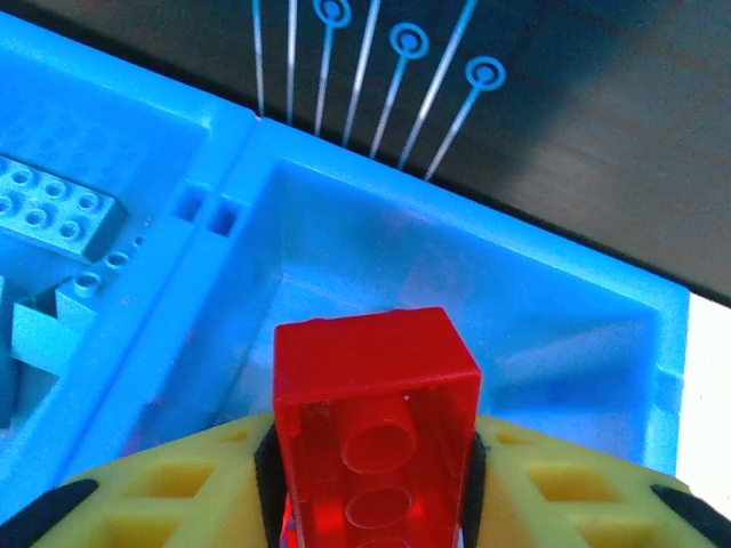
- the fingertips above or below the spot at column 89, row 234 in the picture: below
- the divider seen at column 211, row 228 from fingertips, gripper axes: 1.8 inches left, 1.0 inches up, 2.0 inches forward
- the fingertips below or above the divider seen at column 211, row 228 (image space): below
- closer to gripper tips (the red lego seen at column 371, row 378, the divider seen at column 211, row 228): the red lego
